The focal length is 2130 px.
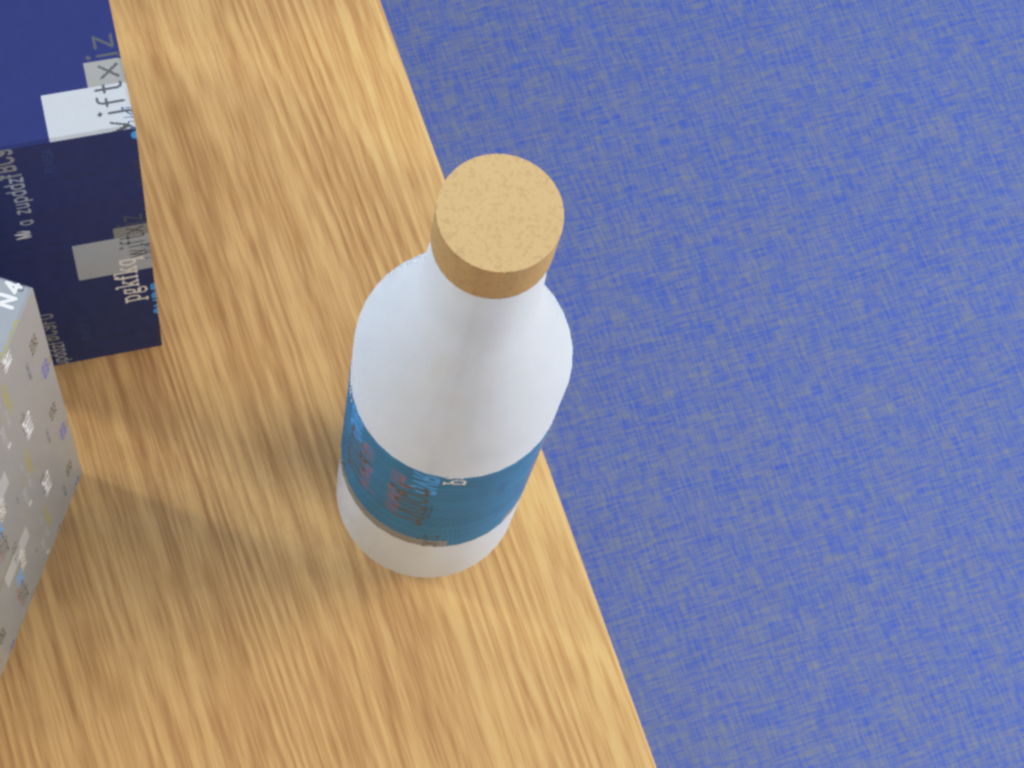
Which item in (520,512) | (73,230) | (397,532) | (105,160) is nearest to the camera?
(105,160)

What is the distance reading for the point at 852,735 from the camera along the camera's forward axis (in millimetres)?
1445

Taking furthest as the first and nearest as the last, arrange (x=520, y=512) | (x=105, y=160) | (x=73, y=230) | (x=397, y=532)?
(x=520, y=512), (x=397, y=532), (x=73, y=230), (x=105, y=160)

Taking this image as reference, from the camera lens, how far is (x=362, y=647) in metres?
0.69

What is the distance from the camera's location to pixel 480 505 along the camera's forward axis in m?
0.63

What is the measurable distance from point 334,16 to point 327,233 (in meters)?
0.09

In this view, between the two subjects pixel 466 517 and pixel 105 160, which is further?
pixel 466 517

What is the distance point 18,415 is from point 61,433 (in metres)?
0.07

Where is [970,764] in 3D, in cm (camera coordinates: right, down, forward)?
(31.1, 25.8, 144.7)

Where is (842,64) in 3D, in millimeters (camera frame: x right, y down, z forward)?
(250, -242, 1614)

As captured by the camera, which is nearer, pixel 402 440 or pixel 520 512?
pixel 402 440

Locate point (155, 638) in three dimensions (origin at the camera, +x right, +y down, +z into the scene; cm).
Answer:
(-11.5, 8.2, 68.5)

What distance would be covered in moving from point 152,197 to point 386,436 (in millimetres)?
193

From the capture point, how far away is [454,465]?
583mm

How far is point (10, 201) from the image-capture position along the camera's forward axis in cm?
58.4

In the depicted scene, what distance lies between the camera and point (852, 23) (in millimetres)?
1627

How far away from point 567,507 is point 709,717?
0.17m

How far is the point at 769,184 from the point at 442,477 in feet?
3.34

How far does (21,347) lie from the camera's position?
55.5 centimetres

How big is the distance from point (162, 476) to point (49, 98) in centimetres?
17.8

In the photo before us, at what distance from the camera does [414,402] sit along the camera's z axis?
0.56 m

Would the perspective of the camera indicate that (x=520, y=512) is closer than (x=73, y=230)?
No

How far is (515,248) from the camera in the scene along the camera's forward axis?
1.616ft
